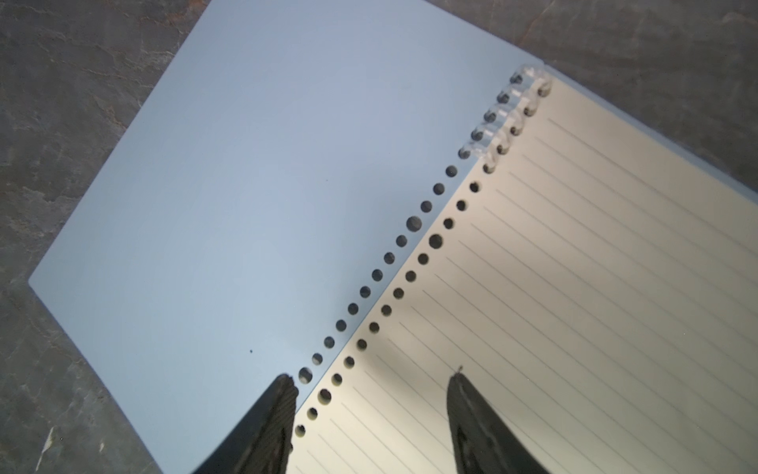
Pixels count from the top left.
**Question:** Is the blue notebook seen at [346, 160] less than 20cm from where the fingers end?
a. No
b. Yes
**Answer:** b

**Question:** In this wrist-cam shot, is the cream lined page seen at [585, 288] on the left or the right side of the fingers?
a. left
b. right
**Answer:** b

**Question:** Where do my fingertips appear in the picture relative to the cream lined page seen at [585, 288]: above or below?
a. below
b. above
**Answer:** a

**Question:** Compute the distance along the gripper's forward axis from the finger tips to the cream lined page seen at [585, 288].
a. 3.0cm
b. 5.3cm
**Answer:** a

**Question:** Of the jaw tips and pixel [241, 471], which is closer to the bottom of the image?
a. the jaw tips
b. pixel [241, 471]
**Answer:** b

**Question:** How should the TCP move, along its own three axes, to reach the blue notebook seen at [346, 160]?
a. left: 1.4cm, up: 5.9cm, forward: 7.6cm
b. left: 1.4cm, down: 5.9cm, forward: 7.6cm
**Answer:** a

